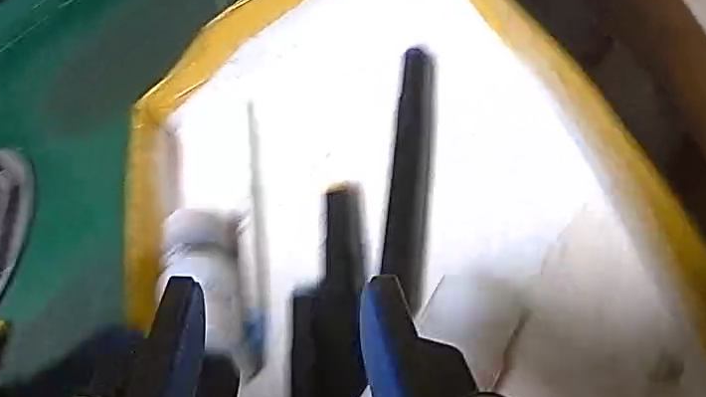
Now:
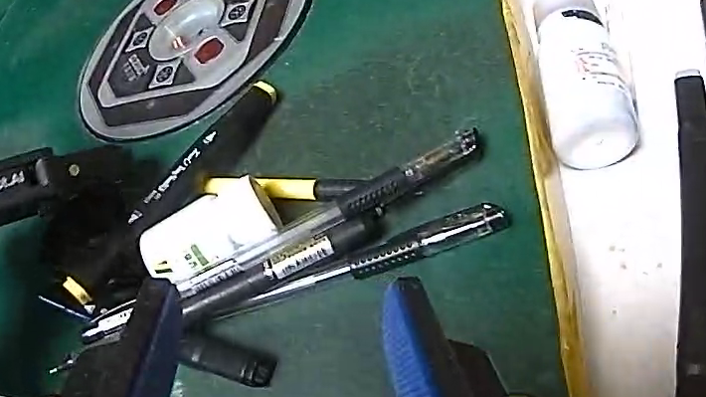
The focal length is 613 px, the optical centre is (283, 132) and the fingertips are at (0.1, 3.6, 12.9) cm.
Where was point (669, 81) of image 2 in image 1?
[289, 297]
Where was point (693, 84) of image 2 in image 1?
[304, 298]
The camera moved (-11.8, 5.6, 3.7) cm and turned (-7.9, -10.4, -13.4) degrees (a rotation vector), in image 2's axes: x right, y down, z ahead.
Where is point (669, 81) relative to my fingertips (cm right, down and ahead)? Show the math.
Match in image 1: (289, 297)
Lens distortion: too large to triangulate
Estimated depth ≈ 21.5 cm
Right of the camera ≈ 15.9 cm
Down from the camera ≈ -2.1 cm
From the fingertips = (right, down, depth) - fingertips = (15.9, -2.1, 21.5) - (0.1, 3.6, 12.9) = (15.8, -5.7, 8.6) cm
Between the fingers? no
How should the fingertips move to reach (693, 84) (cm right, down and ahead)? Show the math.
Match in image 1: (304, 298)
Lens distortion: too large to triangulate
Estimated depth ≈ 19.5 cm
Right of the camera ≈ 15.6 cm
Down from the camera ≈ -1.8 cm
From the fingertips = (right, down, depth) - fingertips = (15.6, -1.8, 19.5) - (0.1, 3.6, 12.9) = (15.5, -5.4, 6.6) cm
Between the fingers? no
